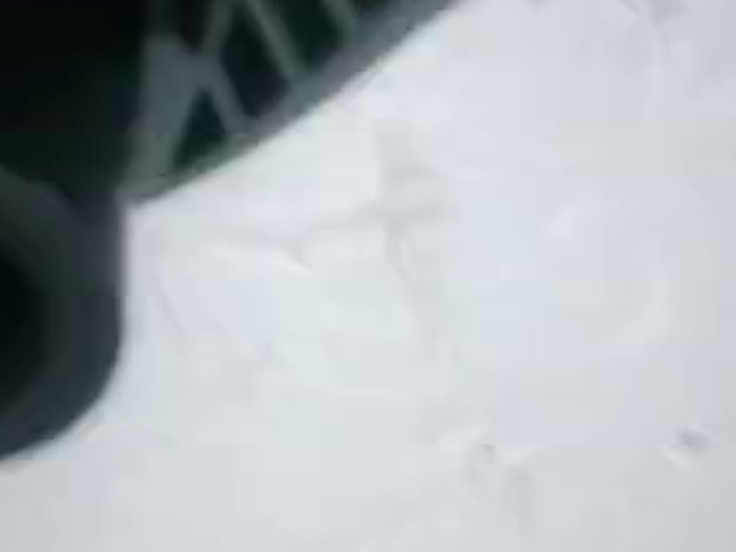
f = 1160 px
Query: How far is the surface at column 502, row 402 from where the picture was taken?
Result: 24.0 cm
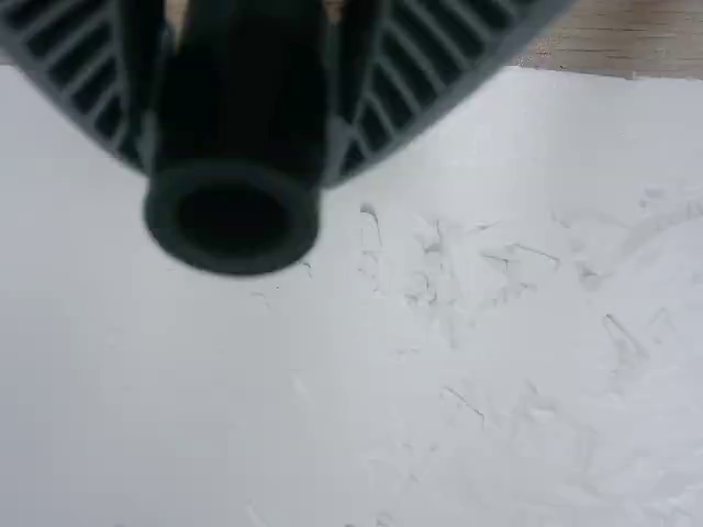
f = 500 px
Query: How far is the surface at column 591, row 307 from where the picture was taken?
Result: 24.8 cm
